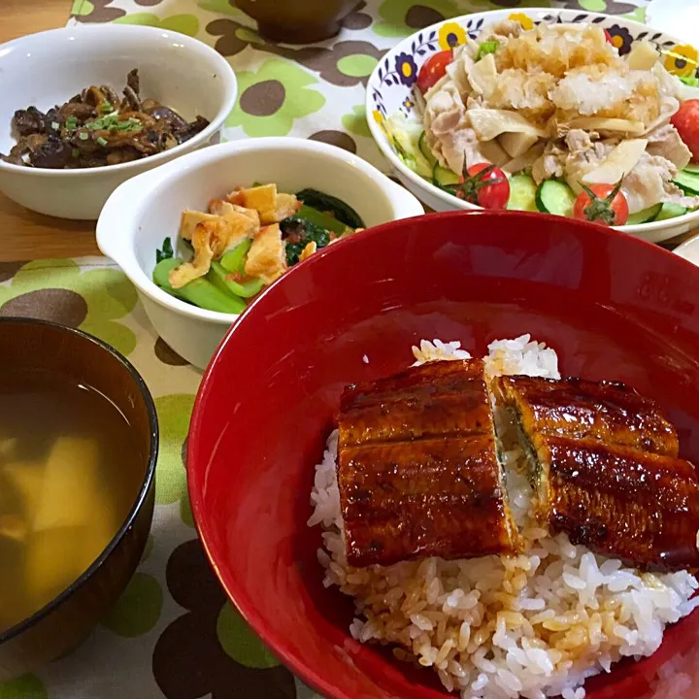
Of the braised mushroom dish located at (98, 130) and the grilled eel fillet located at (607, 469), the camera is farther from the braised mushroom dish.
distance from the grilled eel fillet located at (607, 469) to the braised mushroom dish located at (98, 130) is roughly 28.4 cm
